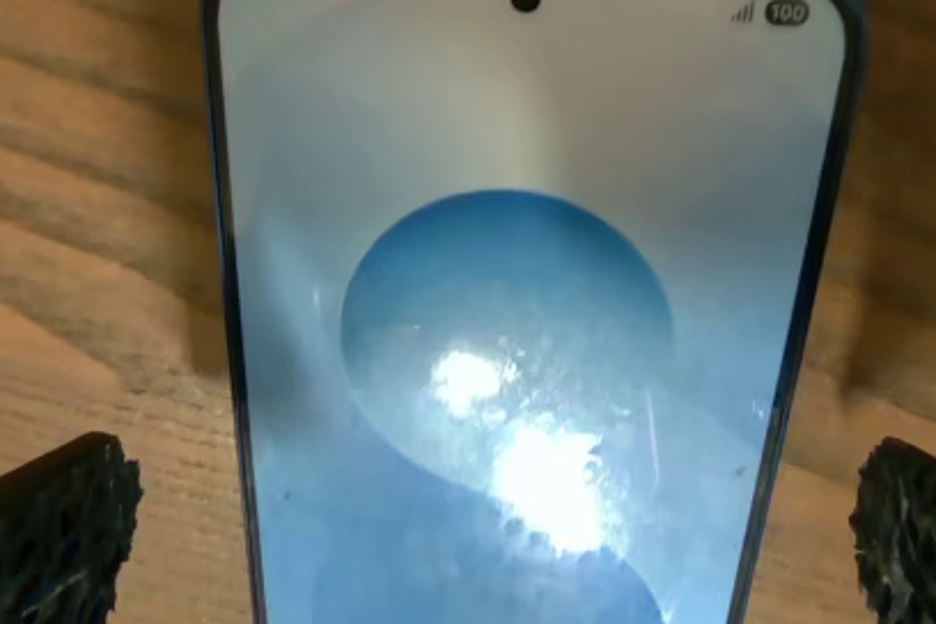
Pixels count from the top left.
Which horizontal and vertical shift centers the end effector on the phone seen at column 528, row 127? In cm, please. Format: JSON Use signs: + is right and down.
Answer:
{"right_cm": 0.4, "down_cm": -4.3}
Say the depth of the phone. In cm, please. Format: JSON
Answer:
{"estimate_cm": 8.7}
